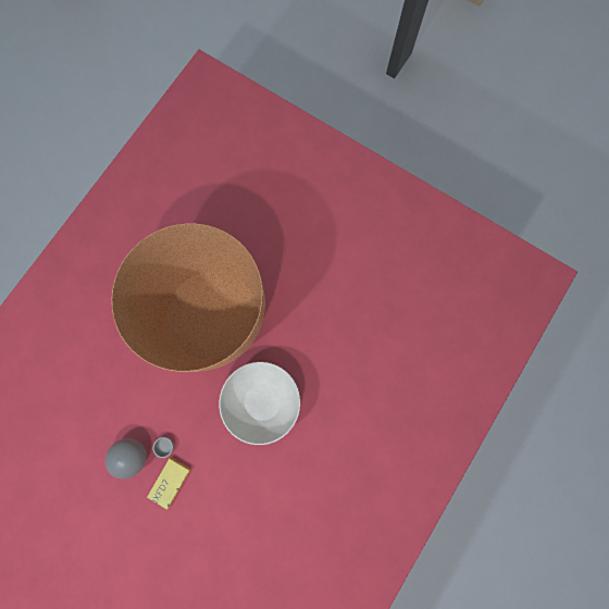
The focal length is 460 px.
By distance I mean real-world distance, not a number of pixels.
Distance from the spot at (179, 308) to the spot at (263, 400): 26.0 centimeters
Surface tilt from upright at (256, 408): 90 degrees
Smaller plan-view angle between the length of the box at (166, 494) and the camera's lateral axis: 61 degrees
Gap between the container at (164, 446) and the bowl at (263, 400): 11.9 centimeters
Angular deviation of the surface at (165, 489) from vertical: 90 degrees
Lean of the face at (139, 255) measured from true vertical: 1 degree
